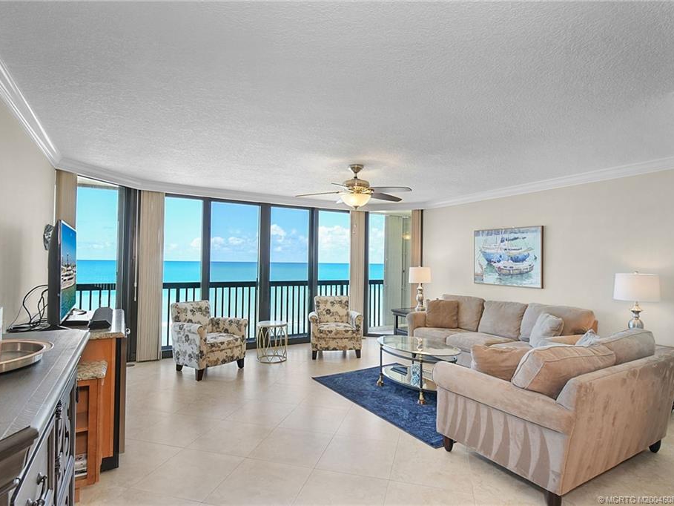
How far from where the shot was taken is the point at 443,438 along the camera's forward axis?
3.15m

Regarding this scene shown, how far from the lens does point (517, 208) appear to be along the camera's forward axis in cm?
546

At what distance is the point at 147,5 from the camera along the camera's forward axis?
63.5 inches

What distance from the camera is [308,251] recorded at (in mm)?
6858

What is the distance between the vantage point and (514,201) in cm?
550

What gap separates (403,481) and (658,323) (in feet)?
10.8

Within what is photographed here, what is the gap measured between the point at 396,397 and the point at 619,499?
2.03 m

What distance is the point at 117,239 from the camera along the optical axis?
17.4ft

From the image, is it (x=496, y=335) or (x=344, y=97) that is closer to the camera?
(x=344, y=97)

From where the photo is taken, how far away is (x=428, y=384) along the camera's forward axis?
14.0ft

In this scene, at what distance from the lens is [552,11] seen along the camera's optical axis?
1.63 metres

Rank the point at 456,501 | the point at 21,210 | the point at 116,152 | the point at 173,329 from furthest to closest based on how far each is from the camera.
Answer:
the point at 173,329 → the point at 116,152 → the point at 21,210 → the point at 456,501

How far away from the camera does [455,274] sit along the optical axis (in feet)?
21.2

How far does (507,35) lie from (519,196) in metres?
4.06

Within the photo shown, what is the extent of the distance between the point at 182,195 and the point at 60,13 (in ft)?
13.8

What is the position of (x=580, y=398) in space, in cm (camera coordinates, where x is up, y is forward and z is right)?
(-81, 218, 137)

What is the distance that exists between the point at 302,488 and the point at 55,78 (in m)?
2.90

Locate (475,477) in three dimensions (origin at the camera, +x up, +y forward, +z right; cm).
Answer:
(-150, 261, 93)

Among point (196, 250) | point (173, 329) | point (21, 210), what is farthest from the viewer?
point (196, 250)

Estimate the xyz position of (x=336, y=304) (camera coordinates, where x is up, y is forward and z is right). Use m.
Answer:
(-0.81, 6.13, -0.01)

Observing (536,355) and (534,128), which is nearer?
(536,355)

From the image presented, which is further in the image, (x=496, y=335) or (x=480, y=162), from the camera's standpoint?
(x=496, y=335)

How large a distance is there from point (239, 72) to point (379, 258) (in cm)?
572
